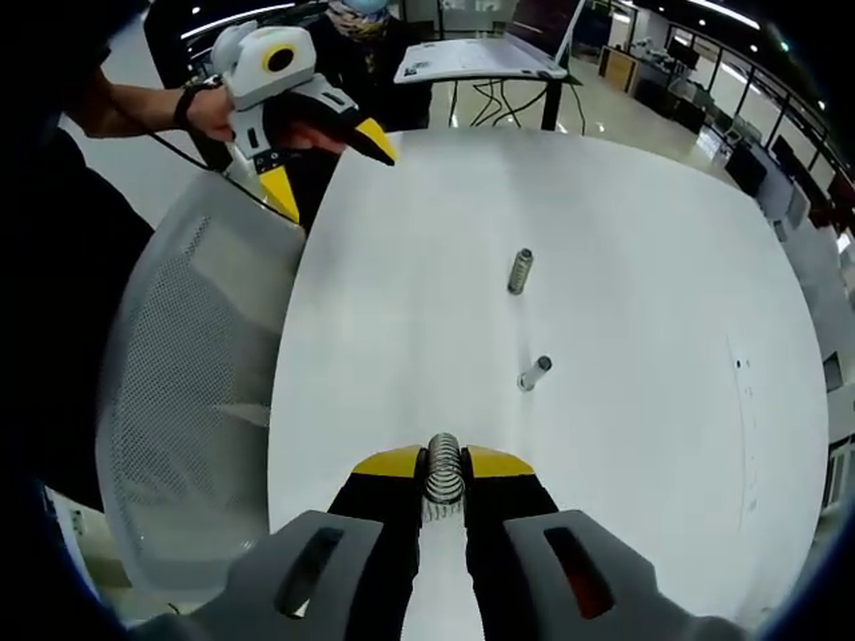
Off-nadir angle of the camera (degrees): 26 deg
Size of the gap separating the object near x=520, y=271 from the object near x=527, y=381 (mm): 83 millimeters
